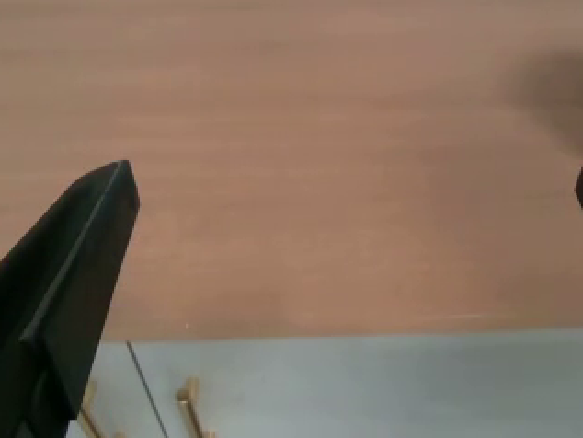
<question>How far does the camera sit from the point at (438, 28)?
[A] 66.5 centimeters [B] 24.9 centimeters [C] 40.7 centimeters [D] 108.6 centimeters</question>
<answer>A</answer>
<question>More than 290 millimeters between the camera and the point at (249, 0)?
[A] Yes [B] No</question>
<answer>A</answer>
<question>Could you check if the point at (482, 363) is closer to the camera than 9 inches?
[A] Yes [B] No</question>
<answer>B</answer>
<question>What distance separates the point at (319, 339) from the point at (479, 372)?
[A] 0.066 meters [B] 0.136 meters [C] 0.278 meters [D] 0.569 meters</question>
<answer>B</answer>
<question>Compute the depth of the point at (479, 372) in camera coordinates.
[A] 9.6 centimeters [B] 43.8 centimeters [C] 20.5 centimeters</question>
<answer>B</answer>
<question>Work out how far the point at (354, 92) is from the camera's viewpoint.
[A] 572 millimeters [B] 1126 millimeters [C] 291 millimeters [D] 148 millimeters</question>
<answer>A</answer>
